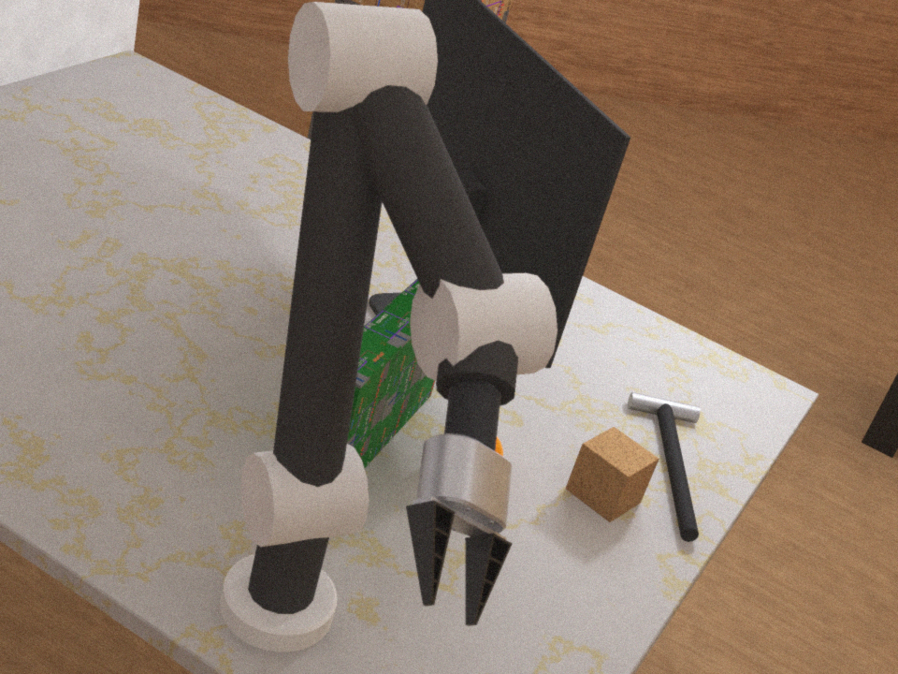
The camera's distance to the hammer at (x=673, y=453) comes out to 1.91 m.
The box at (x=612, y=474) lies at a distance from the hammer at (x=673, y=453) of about 0.19 m.
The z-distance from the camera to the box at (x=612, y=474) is 1.75 m.
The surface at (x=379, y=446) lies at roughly 1.77 m from the camera.
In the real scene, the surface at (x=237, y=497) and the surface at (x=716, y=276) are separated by 2.76 m, point to point.
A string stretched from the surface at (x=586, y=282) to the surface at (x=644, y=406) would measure 0.39 m.
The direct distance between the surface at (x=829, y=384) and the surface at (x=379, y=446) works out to 2.30 m.
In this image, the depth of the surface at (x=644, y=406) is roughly 2.01 m.
